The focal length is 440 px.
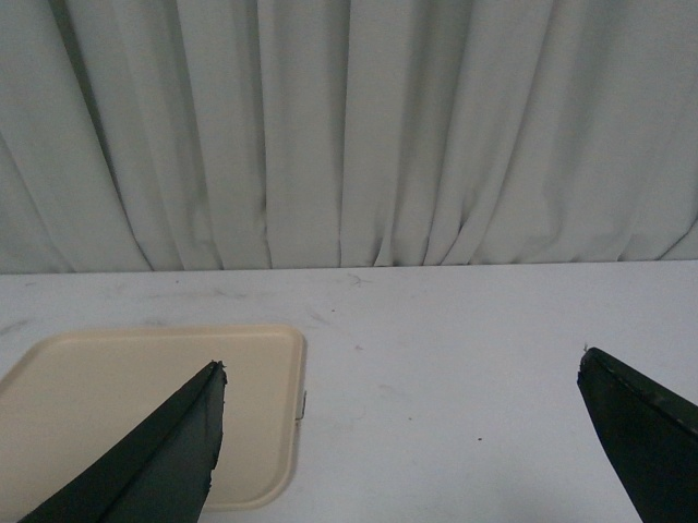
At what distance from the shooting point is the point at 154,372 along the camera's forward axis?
1.516ft

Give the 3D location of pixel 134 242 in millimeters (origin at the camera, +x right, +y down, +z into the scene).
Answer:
(-303, -34, 609)

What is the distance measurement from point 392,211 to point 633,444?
1.613 feet

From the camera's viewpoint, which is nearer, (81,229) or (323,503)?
(323,503)

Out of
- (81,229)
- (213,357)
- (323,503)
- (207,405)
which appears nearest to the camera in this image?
(207,405)

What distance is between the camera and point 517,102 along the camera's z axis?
48.2cm

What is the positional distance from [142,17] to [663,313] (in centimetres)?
69.0

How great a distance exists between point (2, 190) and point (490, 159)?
0.615m

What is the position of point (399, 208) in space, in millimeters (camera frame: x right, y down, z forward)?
(66, -77, 572)

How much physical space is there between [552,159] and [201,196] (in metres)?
0.448

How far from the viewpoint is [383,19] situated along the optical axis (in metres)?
0.433

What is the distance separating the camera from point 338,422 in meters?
0.407

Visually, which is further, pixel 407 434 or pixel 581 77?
pixel 581 77

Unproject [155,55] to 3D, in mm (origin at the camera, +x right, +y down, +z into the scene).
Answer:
(-205, -224, 453)

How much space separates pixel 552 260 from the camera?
647mm

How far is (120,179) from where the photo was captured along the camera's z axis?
55.5cm

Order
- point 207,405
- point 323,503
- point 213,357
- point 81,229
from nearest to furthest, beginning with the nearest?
point 207,405 < point 323,503 < point 213,357 < point 81,229

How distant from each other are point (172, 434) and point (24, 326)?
0.599 metres

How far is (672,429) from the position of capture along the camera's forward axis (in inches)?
2.88

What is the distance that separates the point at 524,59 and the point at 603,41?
9.2 cm

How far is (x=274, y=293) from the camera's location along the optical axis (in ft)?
1.938

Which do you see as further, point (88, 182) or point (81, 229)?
point (81, 229)

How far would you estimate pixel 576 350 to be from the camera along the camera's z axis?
1.611 ft
